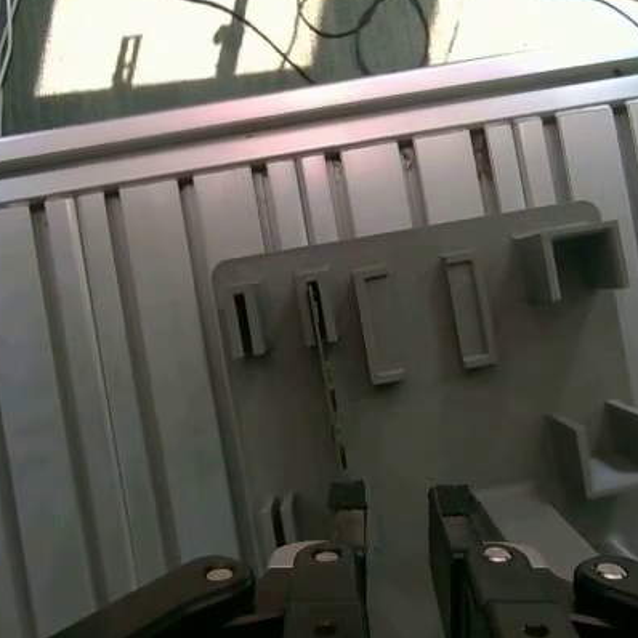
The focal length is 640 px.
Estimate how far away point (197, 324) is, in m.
0.335
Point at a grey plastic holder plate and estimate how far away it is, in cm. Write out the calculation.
Location: (451, 358)
Opposite edges: (244, 460), (631, 401)
Size in pixels = sqrt((631 - 244)^2 + (460 - 401)^2) = 391 px
True size: about 20.4 cm
Depth = focal length * true size / size in pixels = 640 * 20.4 / 391 = 33.4 cm
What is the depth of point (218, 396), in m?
0.334
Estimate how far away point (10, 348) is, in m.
0.332
